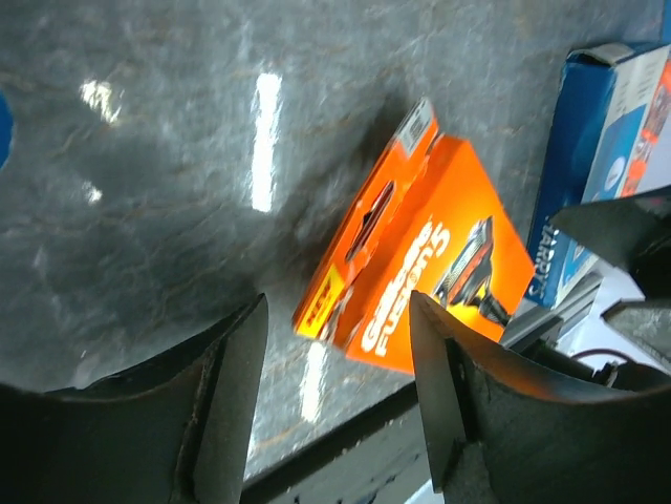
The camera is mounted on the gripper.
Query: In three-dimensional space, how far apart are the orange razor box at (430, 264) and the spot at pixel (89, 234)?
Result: 5 in
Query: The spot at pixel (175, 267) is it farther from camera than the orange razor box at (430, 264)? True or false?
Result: false
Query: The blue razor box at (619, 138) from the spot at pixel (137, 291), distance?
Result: 13 in
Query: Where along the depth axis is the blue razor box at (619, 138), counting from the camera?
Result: 12 in
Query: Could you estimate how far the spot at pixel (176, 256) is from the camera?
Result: 5 in
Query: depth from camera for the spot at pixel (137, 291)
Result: 5 in
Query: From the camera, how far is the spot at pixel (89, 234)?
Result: 4 in
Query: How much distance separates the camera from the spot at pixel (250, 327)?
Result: 5 in
